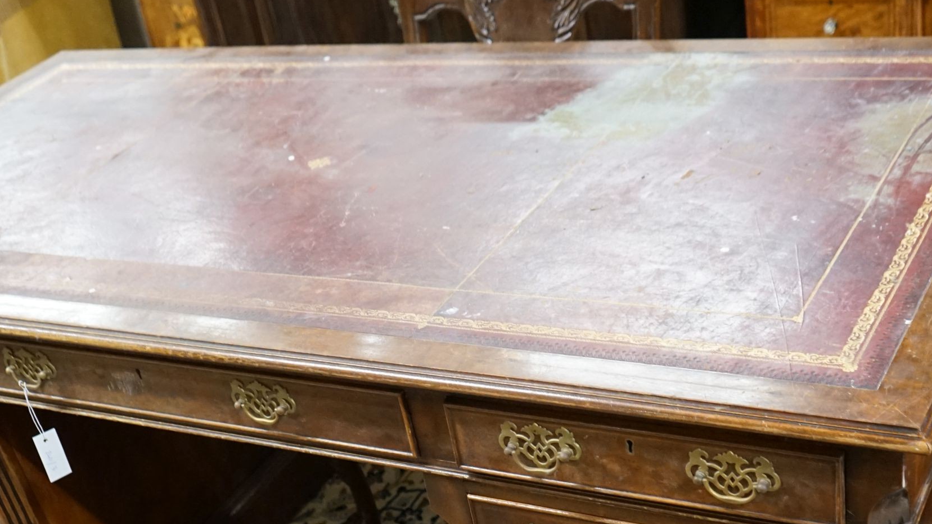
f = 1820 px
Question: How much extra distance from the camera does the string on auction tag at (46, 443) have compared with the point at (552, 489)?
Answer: 0.32 metres

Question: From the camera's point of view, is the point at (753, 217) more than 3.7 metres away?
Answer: no

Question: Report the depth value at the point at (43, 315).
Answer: 1.97 metres

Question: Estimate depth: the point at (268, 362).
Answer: 1.83 metres

